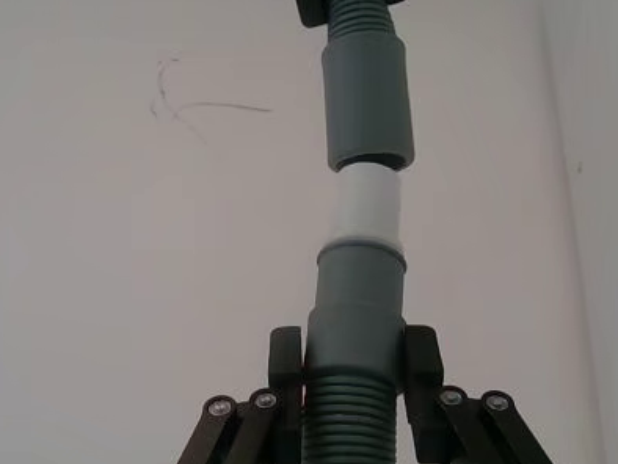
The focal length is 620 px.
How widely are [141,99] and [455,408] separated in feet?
1.613

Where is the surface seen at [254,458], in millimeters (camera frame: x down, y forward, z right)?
(51, 136, -12)

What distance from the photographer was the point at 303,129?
0.558m

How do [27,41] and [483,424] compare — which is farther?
[27,41]

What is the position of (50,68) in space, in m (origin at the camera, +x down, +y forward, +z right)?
(-0.149, 0.581, -0.235)

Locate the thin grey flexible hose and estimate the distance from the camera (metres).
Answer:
[347, 424], 0.145 metres

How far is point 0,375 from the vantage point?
0.478 metres

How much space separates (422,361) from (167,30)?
0.520 meters

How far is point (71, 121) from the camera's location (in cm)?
56.1

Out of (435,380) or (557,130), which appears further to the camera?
(557,130)

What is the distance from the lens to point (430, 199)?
0.539 meters

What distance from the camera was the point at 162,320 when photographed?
494mm

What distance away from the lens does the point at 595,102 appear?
1.433 feet

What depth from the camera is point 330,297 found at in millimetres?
168

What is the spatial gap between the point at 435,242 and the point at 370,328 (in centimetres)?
37.6

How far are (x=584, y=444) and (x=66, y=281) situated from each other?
1.374 feet

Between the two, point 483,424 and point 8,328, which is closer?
point 483,424

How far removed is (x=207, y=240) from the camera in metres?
0.519
